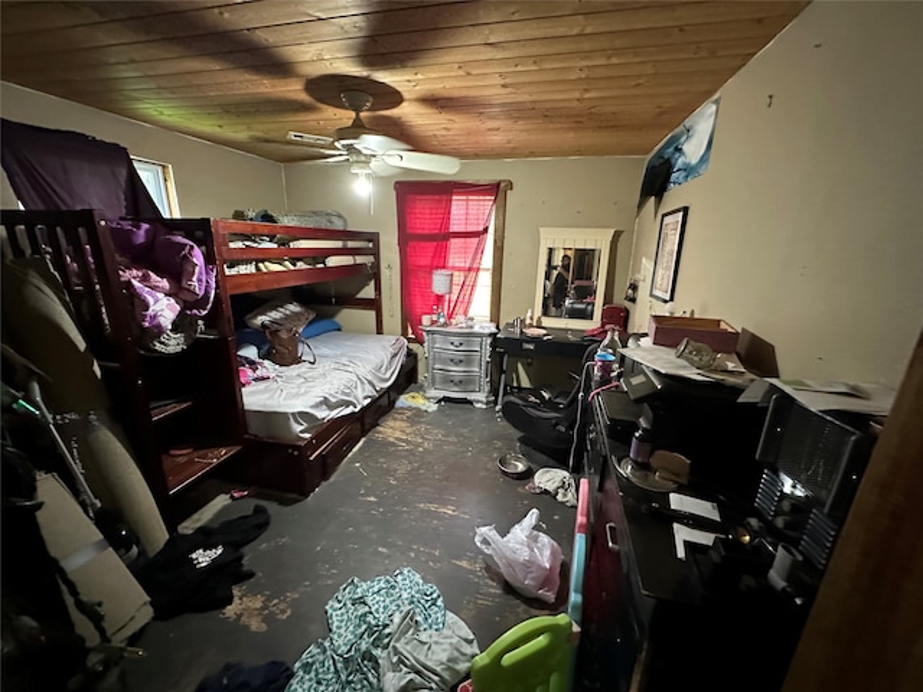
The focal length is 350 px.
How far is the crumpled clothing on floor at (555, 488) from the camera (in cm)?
234.2
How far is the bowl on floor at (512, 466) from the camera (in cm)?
255.5
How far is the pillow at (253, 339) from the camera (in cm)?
293.9
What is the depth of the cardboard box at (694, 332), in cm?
142.4
